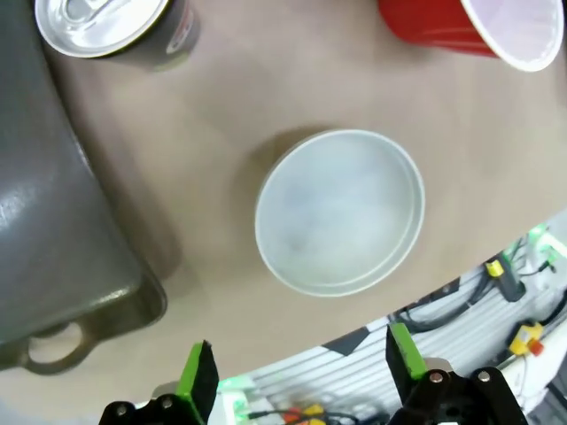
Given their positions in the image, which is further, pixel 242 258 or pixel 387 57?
pixel 242 258

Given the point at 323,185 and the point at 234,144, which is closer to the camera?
the point at 234,144

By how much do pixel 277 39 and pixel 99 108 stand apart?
0.127 metres

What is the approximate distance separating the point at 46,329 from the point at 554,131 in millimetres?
574

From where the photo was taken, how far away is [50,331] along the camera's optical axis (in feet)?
0.775

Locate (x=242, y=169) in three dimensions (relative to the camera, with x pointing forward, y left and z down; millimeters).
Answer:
(220, 28, -33)

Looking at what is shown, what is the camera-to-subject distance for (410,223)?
0.744 ft

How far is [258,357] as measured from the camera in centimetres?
29.3

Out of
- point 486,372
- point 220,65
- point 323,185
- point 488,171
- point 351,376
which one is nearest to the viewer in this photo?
point 486,372

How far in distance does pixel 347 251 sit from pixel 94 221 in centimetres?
20.0

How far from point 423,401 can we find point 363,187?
182 millimetres

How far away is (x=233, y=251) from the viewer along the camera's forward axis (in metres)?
0.243

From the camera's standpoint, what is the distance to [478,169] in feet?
0.846

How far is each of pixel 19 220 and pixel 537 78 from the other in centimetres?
49.4

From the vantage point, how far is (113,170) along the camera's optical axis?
0.201 metres

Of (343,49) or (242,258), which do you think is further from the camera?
(242,258)

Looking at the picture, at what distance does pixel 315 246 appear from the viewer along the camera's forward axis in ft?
0.833

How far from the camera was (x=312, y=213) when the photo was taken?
9.57 inches

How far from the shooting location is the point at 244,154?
0.216 metres

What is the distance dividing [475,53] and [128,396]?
42.8 cm

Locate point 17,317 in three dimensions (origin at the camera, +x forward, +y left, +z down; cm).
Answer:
(22.5, 26.0, 9.8)

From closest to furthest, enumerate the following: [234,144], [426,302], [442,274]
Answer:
[234,144] → [442,274] → [426,302]

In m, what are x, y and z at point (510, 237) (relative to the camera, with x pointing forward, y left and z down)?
(0.302, -0.259, 0.023)
